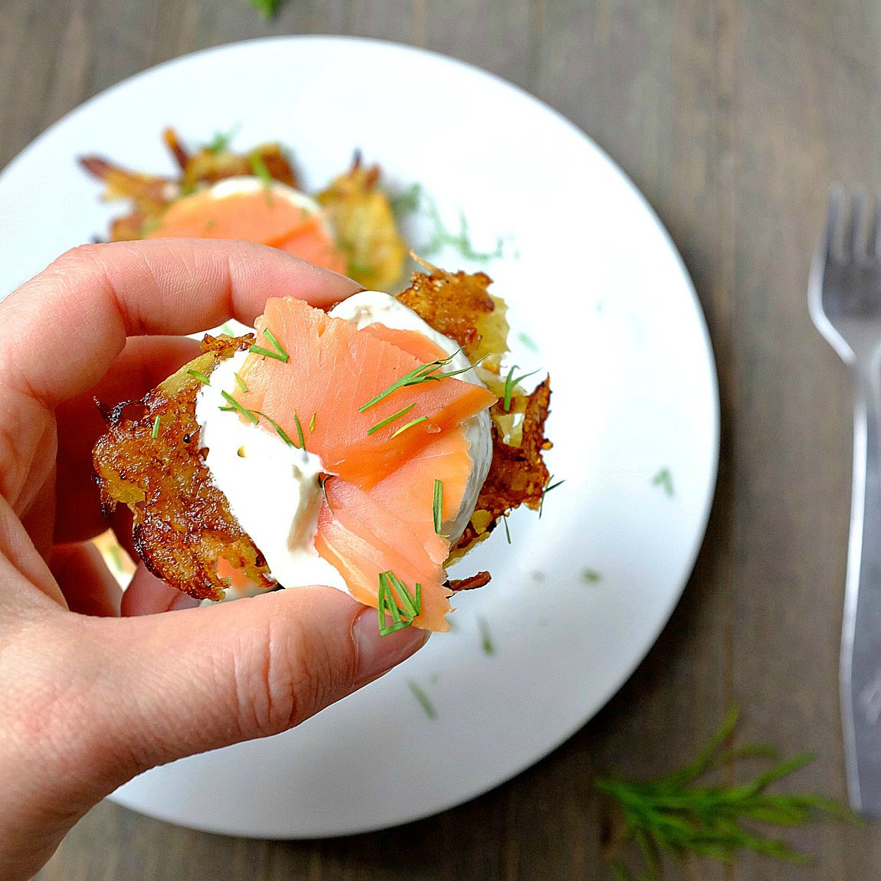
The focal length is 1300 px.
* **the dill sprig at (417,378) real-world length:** 2.0 cm
